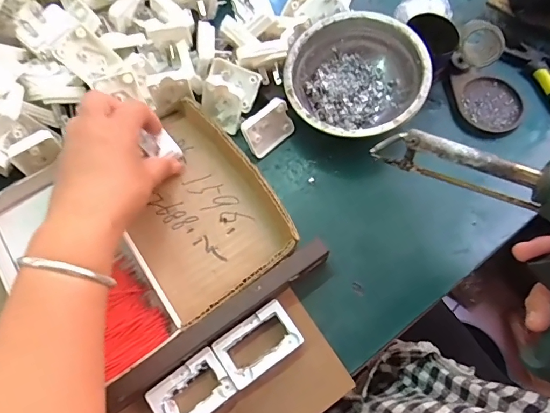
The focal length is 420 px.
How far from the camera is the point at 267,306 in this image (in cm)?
33.4

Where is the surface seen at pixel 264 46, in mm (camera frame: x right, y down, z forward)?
(-10, -152, 397)

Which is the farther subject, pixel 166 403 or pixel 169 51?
pixel 169 51

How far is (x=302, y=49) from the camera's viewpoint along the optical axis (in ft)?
1.30

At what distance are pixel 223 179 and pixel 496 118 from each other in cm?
26.9

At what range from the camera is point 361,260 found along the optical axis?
36.8 centimetres

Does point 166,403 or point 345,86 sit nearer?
point 166,403

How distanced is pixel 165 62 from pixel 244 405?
12.63 inches

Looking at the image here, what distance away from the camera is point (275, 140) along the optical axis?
0.40m

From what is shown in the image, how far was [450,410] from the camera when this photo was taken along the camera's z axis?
0.925 ft

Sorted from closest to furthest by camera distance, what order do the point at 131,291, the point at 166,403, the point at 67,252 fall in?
1. the point at 67,252
2. the point at 166,403
3. the point at 131,291

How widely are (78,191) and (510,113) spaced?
0.39m

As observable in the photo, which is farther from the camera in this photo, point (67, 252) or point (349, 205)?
point (349, 205)

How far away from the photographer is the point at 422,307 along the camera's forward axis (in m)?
0.35

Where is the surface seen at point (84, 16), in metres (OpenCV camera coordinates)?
(-0.173, -0.172, 0.384)

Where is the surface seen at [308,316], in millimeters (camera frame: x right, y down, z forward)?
(27, 90, 347)

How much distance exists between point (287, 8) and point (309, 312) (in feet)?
1.00

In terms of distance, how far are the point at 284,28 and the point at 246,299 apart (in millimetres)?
258

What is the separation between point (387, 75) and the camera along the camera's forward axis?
0.41 m

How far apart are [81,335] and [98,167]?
0.365 feet

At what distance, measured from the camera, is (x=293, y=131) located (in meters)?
0.40

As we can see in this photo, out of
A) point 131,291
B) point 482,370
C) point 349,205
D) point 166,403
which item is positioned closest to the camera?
point 166,403

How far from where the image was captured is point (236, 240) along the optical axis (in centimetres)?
36.3
